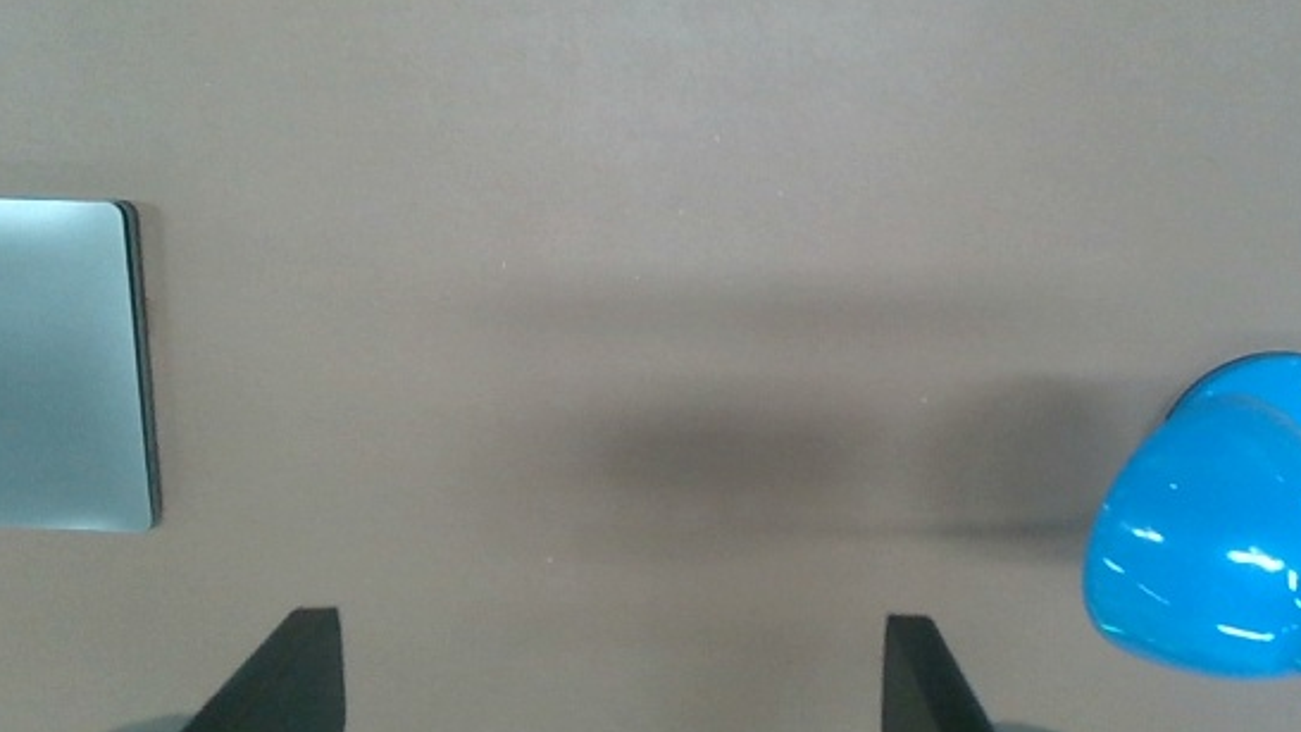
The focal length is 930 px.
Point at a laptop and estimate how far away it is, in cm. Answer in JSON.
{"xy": [36, 420], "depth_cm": 58.0}
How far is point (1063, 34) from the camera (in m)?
0.525
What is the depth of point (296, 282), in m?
0.566
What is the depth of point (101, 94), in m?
0.551
